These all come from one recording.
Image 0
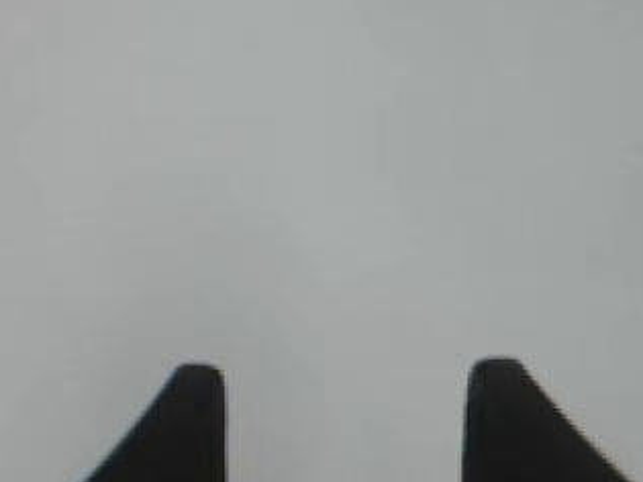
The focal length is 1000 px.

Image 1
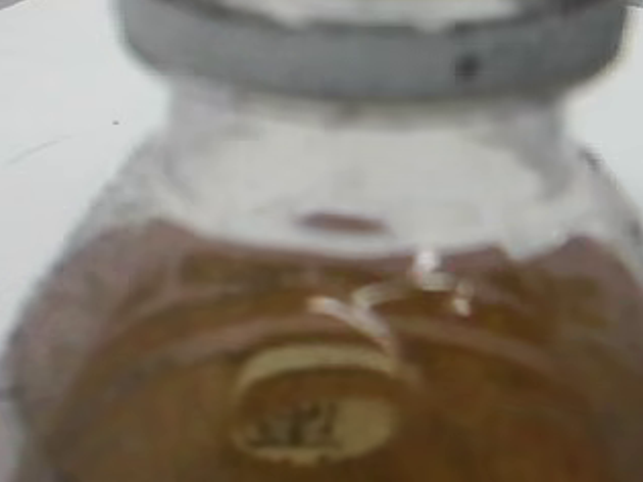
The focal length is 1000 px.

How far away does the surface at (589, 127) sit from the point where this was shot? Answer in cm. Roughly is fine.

45

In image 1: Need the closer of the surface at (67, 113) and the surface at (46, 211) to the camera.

surface at (46, 211)

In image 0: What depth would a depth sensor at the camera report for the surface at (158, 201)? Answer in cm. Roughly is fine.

49

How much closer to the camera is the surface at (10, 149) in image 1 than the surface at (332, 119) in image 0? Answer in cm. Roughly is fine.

10

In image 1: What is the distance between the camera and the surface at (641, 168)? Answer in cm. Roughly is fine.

41

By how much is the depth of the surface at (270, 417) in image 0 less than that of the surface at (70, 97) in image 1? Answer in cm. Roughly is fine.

6

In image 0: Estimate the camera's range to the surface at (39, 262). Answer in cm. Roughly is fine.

46

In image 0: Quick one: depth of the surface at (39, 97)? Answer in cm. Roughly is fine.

54

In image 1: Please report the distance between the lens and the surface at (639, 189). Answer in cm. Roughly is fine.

40

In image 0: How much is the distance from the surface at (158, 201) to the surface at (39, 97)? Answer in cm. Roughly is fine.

11

